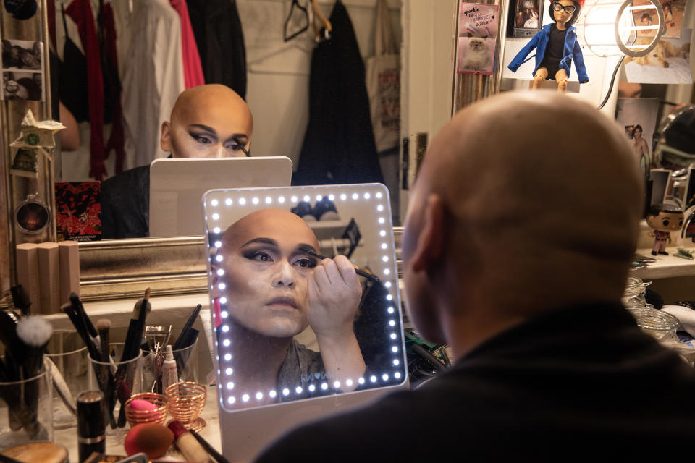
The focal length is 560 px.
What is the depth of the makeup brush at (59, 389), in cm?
86.9
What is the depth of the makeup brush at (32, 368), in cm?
75.2
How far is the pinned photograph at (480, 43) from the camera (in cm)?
134.8
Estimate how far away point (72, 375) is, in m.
0.885
